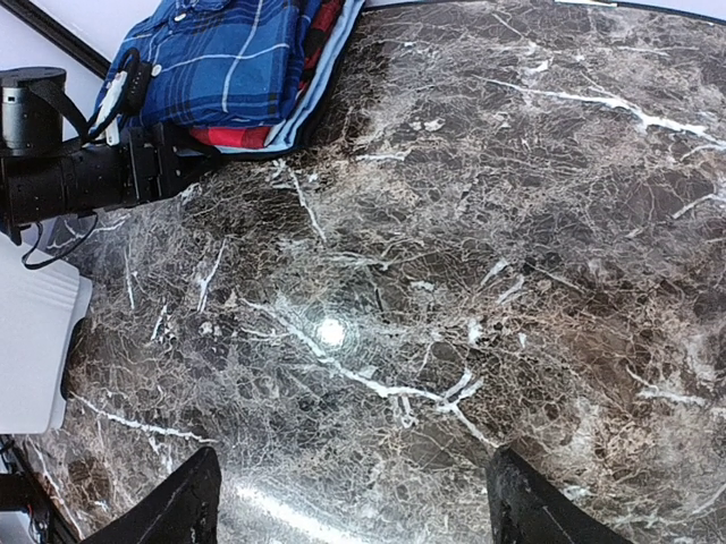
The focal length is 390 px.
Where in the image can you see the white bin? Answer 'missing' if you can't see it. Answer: column 34, row 340
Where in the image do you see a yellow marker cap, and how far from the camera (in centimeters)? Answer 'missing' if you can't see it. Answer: missing
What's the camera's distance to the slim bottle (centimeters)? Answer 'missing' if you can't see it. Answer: missing
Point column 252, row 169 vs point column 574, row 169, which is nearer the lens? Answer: point column 574, row 169
